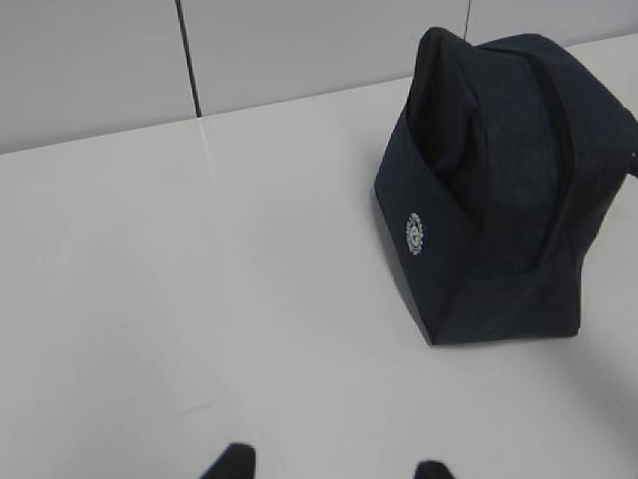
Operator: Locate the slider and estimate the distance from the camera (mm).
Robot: No slider visible.
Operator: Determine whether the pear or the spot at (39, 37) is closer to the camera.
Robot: No pear in view.
